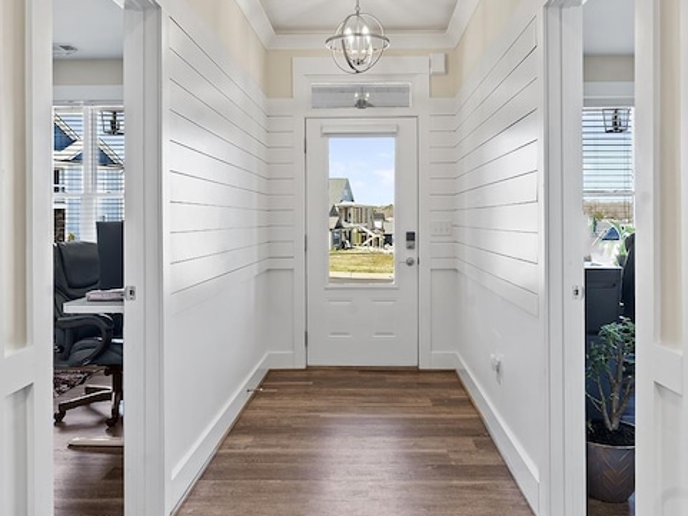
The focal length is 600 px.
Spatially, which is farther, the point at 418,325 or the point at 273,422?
the point at 418,325

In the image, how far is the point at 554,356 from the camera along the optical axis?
7.16 feet

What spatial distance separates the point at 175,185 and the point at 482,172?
178 centimetres

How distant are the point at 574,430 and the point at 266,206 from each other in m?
2.89

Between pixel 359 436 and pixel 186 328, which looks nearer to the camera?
pixel 186 328

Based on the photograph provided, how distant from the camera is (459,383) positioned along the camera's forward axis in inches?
165

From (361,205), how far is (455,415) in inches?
71.5

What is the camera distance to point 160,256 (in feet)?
7.32

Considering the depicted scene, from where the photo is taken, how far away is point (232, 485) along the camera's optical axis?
8.62 feet

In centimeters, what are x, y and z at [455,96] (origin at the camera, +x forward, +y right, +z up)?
(443, 84, 121)

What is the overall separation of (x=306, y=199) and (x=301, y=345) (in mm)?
1124

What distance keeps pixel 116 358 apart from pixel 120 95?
2.78 metres

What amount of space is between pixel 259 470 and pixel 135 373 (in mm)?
860

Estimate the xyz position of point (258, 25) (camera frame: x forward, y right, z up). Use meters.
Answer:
(4.02, -0.58, 1.57)

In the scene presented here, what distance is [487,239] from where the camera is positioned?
3.28 meters

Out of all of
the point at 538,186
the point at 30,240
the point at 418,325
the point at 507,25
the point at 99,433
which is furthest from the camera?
the point at 418,325

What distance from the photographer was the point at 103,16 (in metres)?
4.03

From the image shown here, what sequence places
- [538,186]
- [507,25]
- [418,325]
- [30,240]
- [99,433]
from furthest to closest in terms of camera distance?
[418,325], [99,433], [507,25], [538,186], [30,240]

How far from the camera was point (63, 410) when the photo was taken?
11.5 feet

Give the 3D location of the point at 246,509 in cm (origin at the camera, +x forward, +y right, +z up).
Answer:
(241, -39, -100)

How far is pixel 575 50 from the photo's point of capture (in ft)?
7.05

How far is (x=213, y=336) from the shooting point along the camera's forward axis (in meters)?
3.04

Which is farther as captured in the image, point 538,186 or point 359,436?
point 359,436
